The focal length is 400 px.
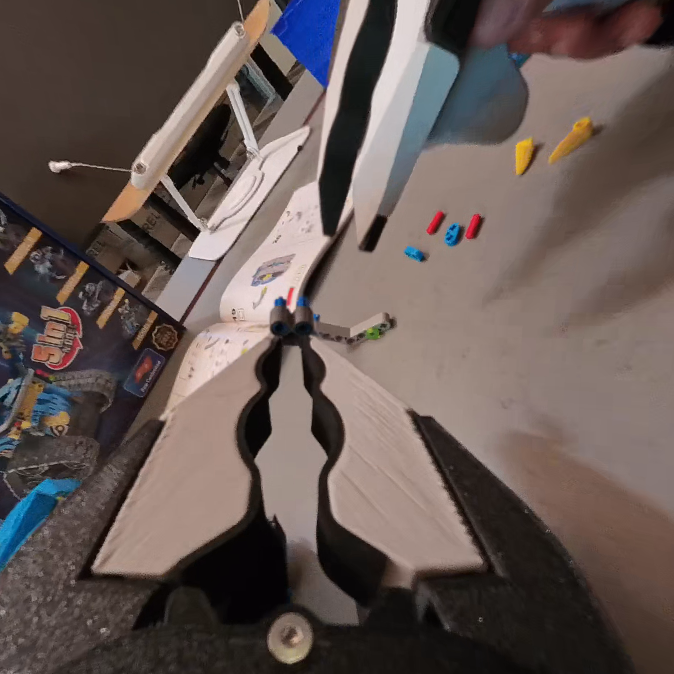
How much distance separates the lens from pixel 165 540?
0.06 meters

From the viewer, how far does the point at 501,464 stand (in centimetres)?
16.2

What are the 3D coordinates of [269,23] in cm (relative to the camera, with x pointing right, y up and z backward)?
(-67.0, 292.2, -409.5)

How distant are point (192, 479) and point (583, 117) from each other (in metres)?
0.28

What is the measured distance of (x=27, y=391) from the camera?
0.35 m

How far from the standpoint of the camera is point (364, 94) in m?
0.18

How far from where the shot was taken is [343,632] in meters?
0.05

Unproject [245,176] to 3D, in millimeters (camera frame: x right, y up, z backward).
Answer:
(-149, 249, -658)

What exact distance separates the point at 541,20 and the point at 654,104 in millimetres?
85

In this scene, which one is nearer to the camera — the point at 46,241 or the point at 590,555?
the point at 590,555

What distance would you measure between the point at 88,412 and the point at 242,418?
38.8 centimetres

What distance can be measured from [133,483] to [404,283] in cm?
21.7

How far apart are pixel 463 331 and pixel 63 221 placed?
17.24 inches

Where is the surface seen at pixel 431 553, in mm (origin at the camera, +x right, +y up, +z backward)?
(15, -36, -64)

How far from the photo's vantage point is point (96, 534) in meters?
0.06

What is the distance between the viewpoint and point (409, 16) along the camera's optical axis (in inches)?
5.41

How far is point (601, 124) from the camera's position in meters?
0.24

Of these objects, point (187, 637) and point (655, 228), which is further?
point (655, 228)

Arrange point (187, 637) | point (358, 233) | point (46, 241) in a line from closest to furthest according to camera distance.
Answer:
point (187, 637)
point (358, 233)
point (46, 241)

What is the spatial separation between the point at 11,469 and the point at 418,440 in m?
0.42

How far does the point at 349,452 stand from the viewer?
0.276 feet

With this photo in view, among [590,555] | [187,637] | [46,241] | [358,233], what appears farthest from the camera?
[46,241]
